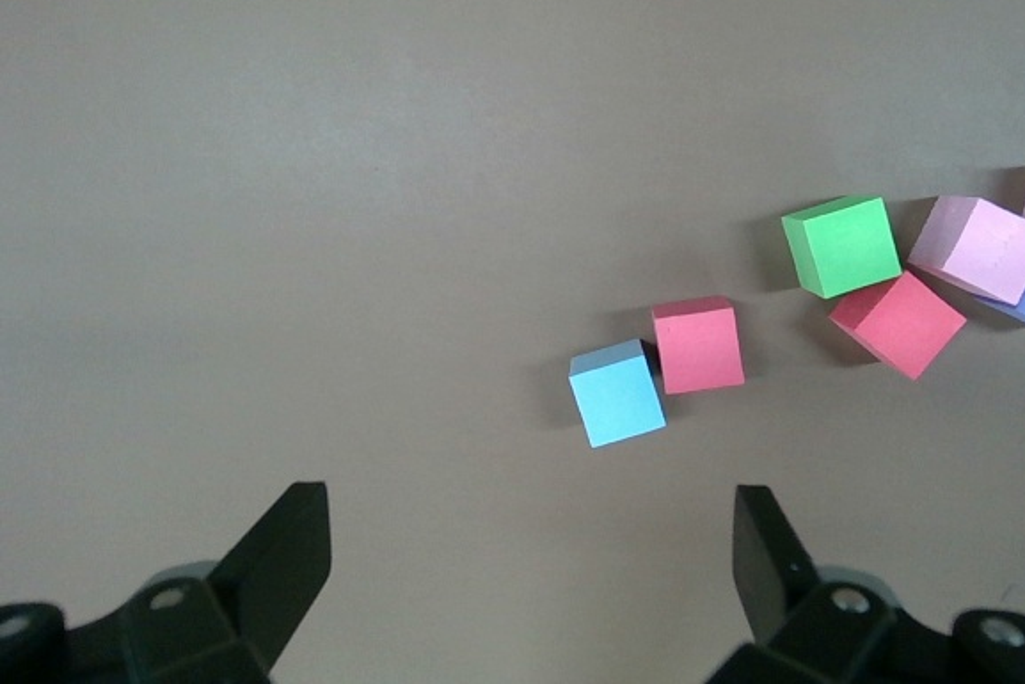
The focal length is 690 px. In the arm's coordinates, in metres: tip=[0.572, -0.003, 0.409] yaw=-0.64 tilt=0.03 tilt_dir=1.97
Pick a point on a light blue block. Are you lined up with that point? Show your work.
Light blue block: pixel (613, 386)
Going straight down, the gripper lands at: (577, 303)
Gap right in the image ≈ 0.027 m
Gap up in the image ≈ -0.057 m
Image right, in the arm's axes = (cos(yaw), sin(yaw)) = (cos(-0.64), sin(-0.64)) = (0.802, -0.597)
Image up, in the arm's axes = (-sin(yaw), cos(yaw)) = (0.597, 0.802)
Move = gap right * image right + gap up * image up = 0.027 * (0.802, -0.597) + (-0.057) * (0.597, 0.802) = (-0.012, -0.062) m
Goal = tip + move = (0.572, -0.003) + (-0.012, -0.062) = (0.560, -0.065) m
Distance to move = sqrt((-0.012)^2 + (-0.062)^2) = 0.063 m
Lined up (within 0.02 m)? 0.063 >= 0.02, so no
